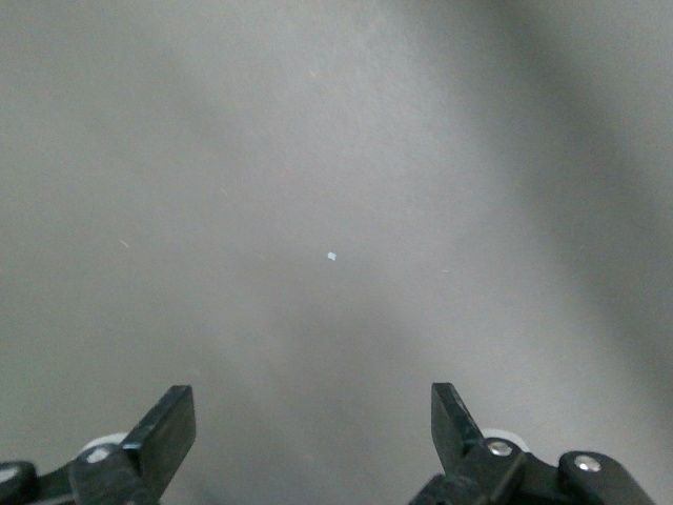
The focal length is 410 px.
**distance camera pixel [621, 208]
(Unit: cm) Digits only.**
38.9

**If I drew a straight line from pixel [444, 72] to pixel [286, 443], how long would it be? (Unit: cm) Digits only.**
42.1

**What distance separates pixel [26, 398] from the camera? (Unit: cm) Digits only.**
47.3

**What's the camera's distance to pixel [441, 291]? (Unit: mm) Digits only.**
415

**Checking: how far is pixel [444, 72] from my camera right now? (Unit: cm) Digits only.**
38.7

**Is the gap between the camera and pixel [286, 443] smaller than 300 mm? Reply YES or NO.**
NO

